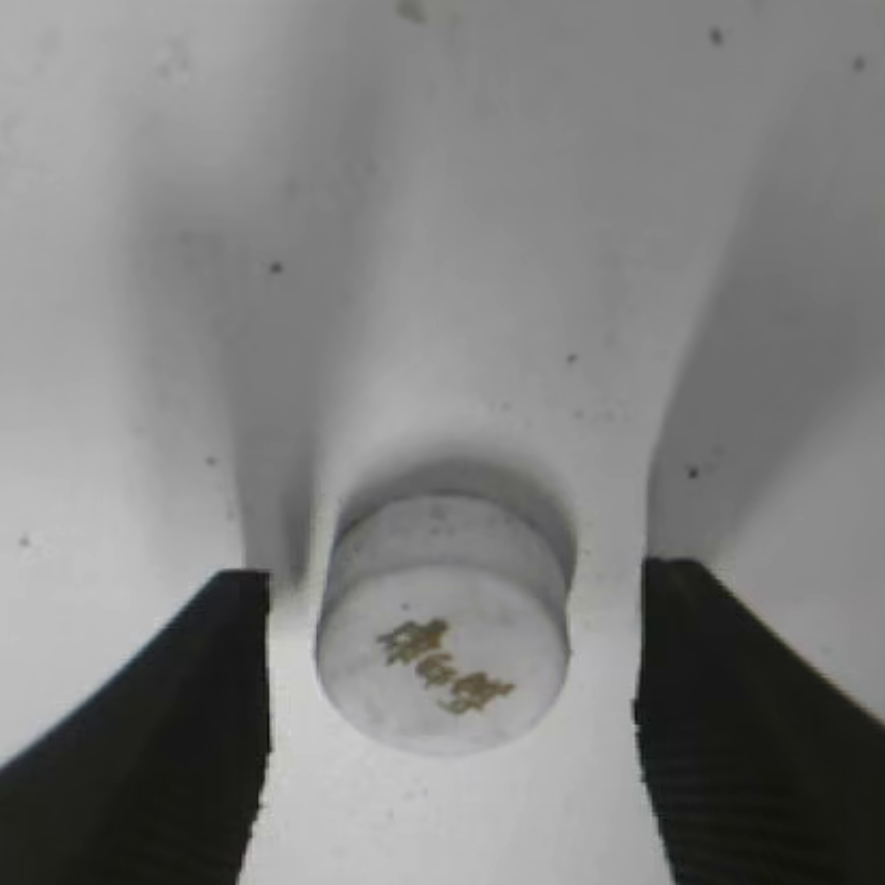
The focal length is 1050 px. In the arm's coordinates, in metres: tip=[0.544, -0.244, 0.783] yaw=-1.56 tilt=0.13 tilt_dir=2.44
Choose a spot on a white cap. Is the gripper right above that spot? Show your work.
White cap: pixel (443, 623)
Spot straight below the gripper: (456, 642)
Gap right in the picture ≈ -0.002 m
Gap up in the picture ≈ 0.005 m
Picture right, in the arm's axes = (cos(yaw), sin(yaw)) = (cos(-1.56), sin(-1.56)) = (0.011, -1.000)
Picture up, in the arm's axes = (-sin(yaw), cos(yaw)) = (1.000, 0.011)
Move = gap right * picture right + gap up * picture up = -0.002 * (0.011, -1.000) + 0.005 * (1.000, 0.011) = (0.005, 0.002) m
Goal = tip + move = (0.544, -0.244) + (0.005, 0.002) = (0.549, -0.242) m
Length of the move = sqrt(0.005^2 + 0.002^2) = 0.005 m
Lined up (within 0.02 m)? 0.005 < 0.02, so yes
